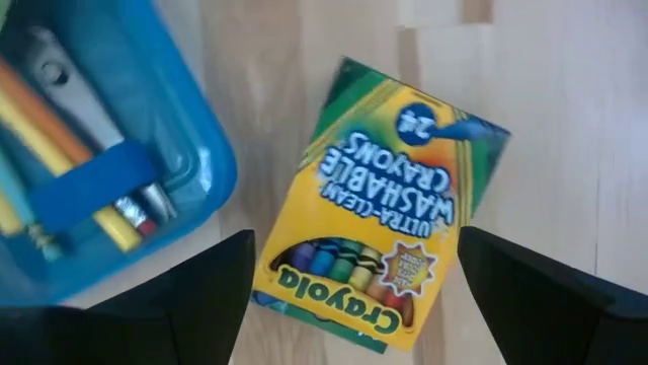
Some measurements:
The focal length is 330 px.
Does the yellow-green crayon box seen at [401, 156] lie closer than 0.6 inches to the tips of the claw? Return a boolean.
false
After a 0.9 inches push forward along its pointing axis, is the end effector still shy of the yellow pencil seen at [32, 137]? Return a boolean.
true
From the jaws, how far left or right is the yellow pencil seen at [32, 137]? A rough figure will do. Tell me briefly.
Looks like 6 inches to the left.
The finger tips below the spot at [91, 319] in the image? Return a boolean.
False.
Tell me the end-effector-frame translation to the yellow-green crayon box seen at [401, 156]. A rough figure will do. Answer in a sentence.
It's 1 inch to the right, 1 inch up and 1 inch forward.
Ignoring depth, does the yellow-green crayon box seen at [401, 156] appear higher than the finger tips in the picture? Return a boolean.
True.
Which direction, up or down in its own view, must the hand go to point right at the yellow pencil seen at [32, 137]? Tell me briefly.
Up, in its own frame.
